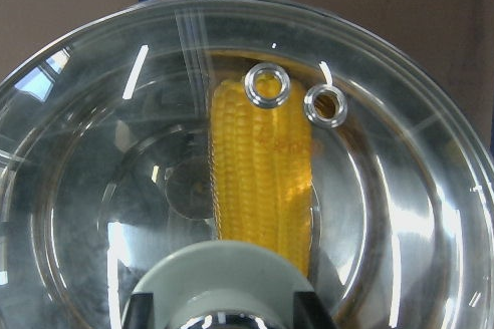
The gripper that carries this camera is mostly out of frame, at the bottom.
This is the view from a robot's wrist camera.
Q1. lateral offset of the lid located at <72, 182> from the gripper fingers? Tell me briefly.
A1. Should be 7.5 cm left.

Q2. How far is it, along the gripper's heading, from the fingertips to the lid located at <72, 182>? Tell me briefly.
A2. The lid located at <72, 182> is 9.5 cm ahead.

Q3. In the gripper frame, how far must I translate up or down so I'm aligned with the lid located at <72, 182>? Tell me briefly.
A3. Move 3.1 cm up.

